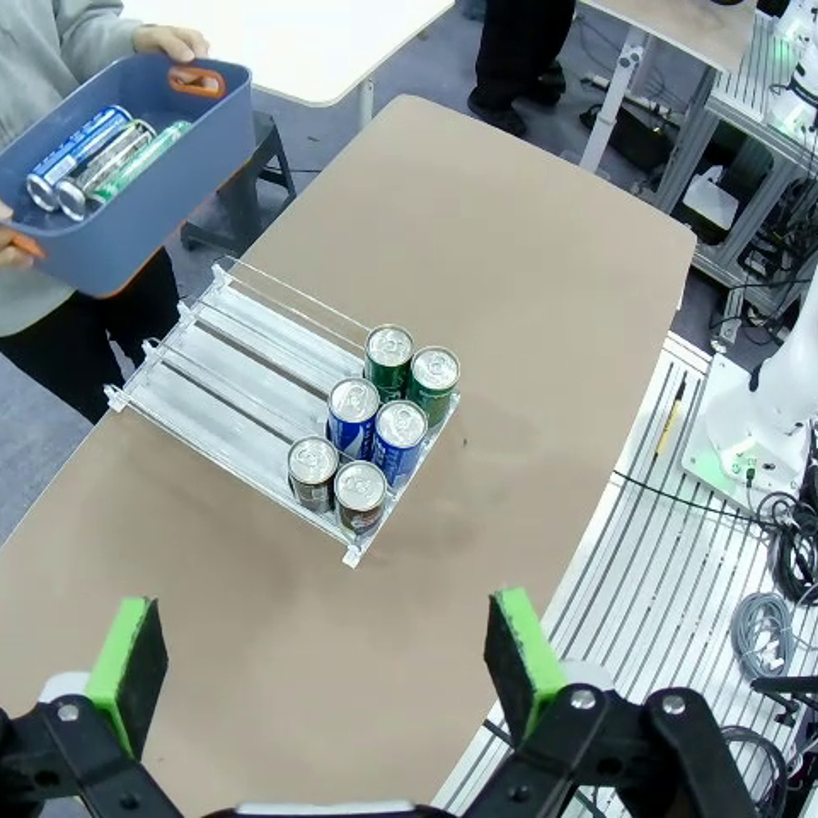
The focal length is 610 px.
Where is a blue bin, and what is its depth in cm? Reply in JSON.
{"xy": [94, 254], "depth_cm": 56.3}
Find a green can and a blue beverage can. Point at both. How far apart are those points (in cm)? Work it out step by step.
Green can: pixel (435, 367), depth ≈ 62.9 cm
Blue beverage can: pixel (355, 401), depth ≈ 61.5 cm
Offset across the image ≈ 9.1 cm
Depth offset = 62.9 - 61.5 = 1.4 cm
Total distance = √(offset across the image² + depth offset²) = √(9.1² + 1.4²) = 9.2 cm
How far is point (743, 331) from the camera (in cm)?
184.5
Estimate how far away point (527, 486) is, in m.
0.722
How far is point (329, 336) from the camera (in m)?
0.808
